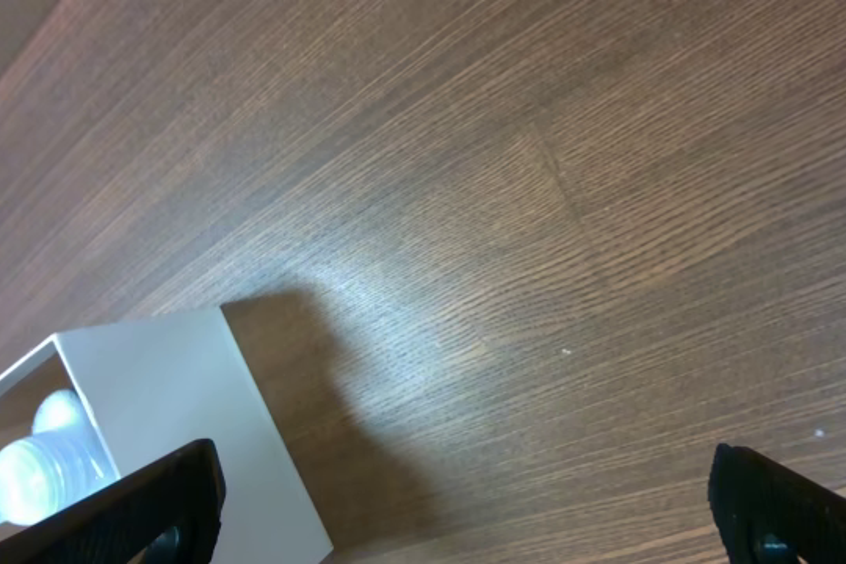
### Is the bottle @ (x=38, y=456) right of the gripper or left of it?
Left

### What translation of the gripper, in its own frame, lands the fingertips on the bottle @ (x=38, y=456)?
21.3 cm left, 10.7 cm down, 11.2 cm forward

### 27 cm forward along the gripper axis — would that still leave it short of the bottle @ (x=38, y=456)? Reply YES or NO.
NO

